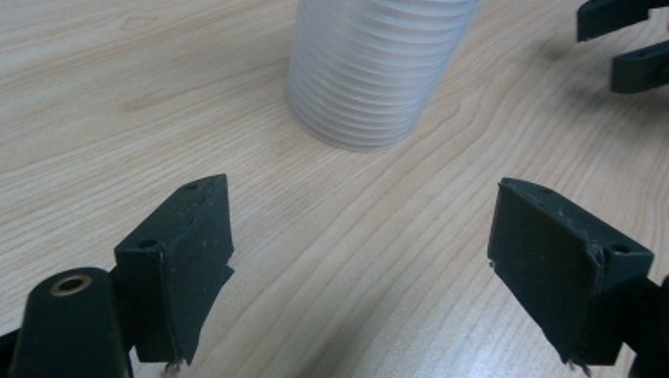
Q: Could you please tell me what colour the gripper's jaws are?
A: The gripper's jaws are black.
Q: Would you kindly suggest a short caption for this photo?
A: Open gripper facing a ribbed, translucent object
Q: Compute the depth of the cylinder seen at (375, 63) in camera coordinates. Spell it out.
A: fourteen centimetres
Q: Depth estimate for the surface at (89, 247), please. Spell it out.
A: thirteen centimetres
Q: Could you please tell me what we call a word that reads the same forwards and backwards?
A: A palindrome
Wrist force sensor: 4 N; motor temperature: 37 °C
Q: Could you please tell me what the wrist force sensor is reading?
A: The wrist force sensor is reading 4 N.
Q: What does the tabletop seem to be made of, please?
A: Wood or wood-effect laminate
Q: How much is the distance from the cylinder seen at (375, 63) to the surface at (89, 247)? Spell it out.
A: twelve centimetres
